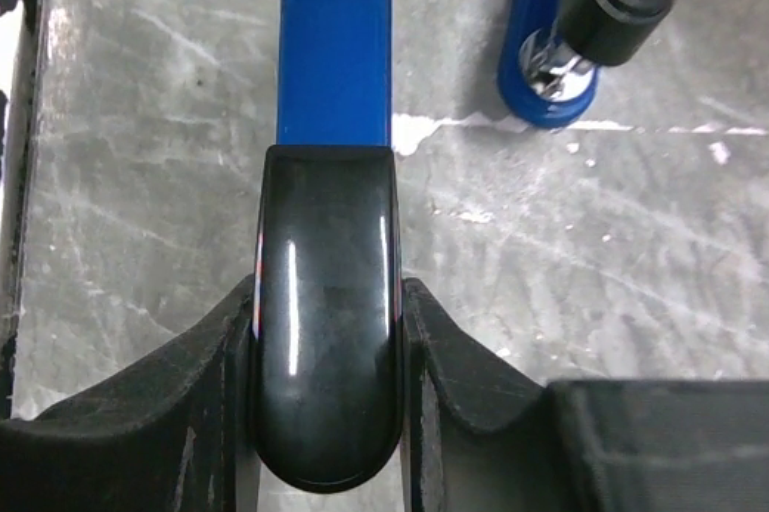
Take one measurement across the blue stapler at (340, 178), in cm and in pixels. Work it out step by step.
Physical span ≈ 2.6 cm
Edge pixels: (263, 176), (394, 180)
Span in the image = √((394 - 263)² + (180 - 176)²) = 131 px
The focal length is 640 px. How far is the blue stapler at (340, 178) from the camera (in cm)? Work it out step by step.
Distance from the camera = focal length × physical span / span in the image = 640 × 2.6 / 131 = 12.7 cm
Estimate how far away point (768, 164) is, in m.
0.250
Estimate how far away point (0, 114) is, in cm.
21.9
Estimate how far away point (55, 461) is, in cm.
4.5
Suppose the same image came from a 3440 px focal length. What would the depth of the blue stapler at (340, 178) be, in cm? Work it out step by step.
Distance from the camera = focal length × physical span / span in the image = 3440 × 2.6 / 131 = 68.3 cm
